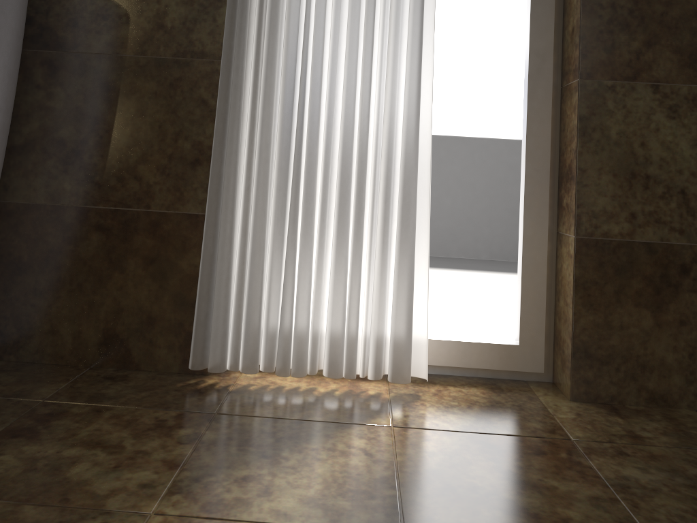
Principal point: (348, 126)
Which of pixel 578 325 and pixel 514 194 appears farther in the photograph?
pixel 514 194

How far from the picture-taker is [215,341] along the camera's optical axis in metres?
1.25

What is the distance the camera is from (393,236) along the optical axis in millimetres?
1323

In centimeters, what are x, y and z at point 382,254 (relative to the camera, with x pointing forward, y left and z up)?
(128, -7, -28)

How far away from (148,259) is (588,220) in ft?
3.27

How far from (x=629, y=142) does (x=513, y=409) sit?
634 millimetres

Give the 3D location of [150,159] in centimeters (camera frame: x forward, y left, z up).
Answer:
(136, 46, -8)

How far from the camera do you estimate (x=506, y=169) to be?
12.8ft

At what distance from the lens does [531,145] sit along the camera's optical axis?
1.44 m

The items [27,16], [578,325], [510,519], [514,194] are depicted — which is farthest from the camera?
[514,194]

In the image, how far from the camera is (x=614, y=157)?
1.33 m

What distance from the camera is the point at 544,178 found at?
143cm

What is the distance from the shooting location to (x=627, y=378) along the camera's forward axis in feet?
4.22

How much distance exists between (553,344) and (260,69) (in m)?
0.96

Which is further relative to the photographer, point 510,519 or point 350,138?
point 350,138

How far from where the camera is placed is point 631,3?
4.46 ft

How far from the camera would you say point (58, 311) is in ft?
4.38

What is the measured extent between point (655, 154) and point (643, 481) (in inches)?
26.4

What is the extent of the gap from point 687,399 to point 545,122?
2.21ft

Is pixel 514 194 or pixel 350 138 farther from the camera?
pixel 514 194

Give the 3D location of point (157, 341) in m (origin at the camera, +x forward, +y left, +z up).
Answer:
(1.32, 0.43, -0.48)

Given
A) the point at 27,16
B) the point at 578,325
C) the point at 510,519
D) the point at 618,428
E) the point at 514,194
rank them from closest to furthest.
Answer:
the point at 510,519 → the point at 618,428 → the point at 578,325 → the point at 27,16 → the point at 514,194

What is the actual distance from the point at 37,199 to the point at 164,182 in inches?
11.7
